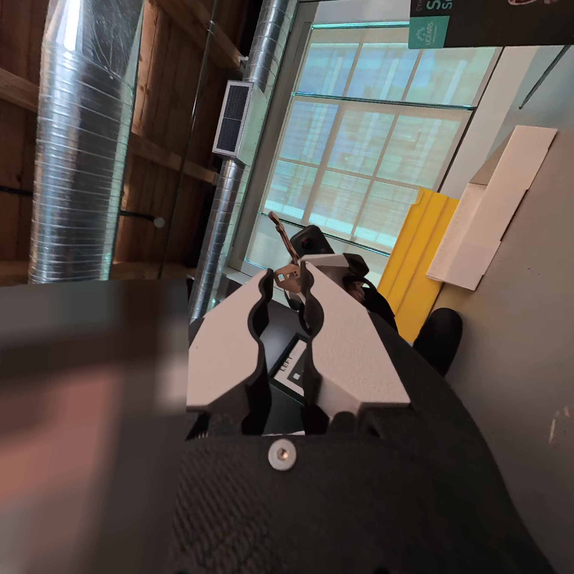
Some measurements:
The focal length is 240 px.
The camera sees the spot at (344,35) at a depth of 2.793 m.
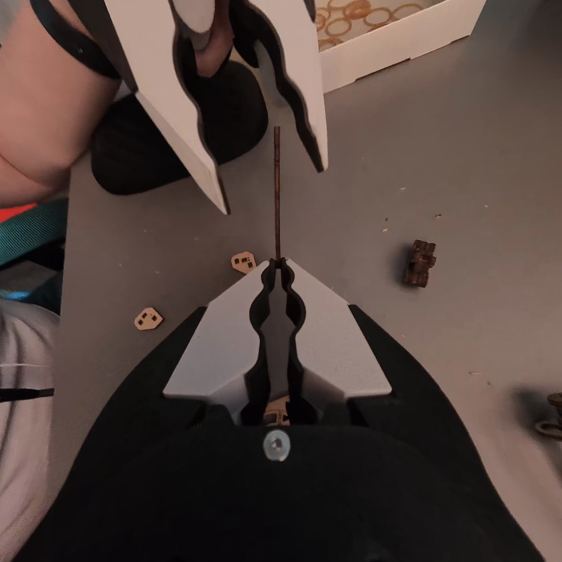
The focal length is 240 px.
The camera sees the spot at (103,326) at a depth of 0.193 m.
